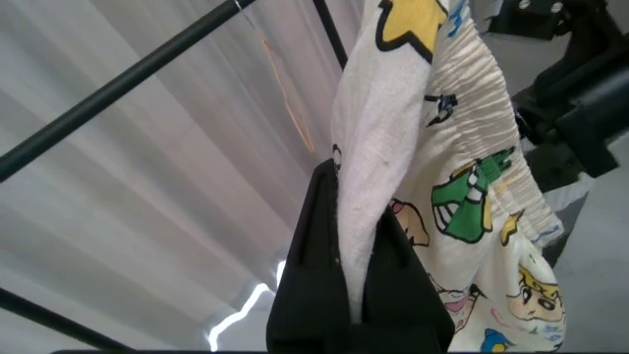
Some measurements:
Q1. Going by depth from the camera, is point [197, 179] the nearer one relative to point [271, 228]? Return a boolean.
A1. true

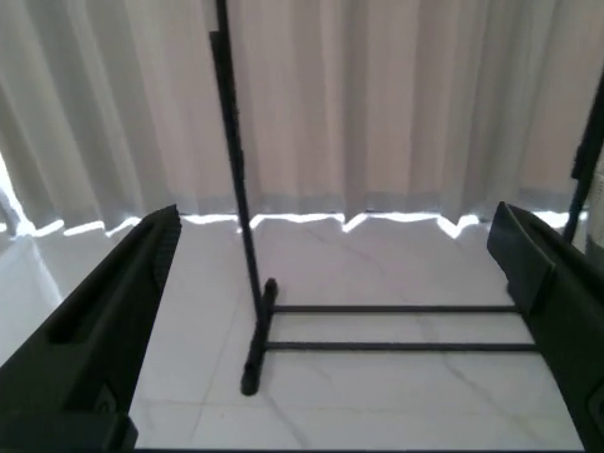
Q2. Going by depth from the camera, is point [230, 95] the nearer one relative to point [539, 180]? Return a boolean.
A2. true

